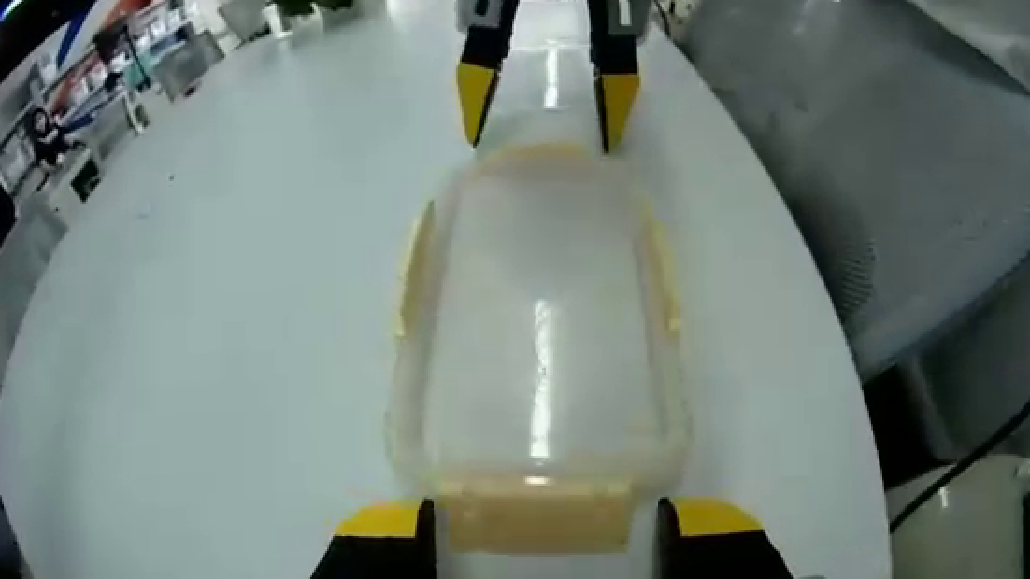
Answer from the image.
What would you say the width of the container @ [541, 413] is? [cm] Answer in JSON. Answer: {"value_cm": 11.7}
